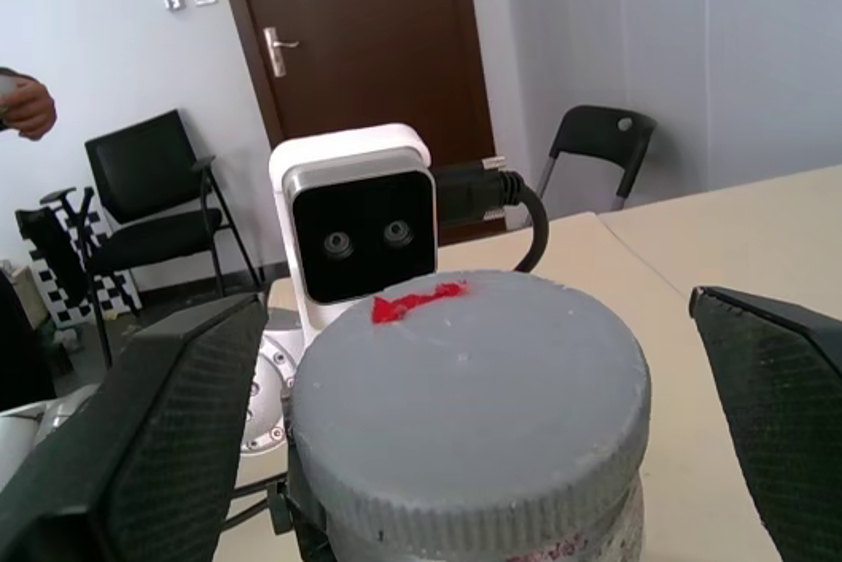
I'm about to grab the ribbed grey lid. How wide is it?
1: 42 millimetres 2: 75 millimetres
1

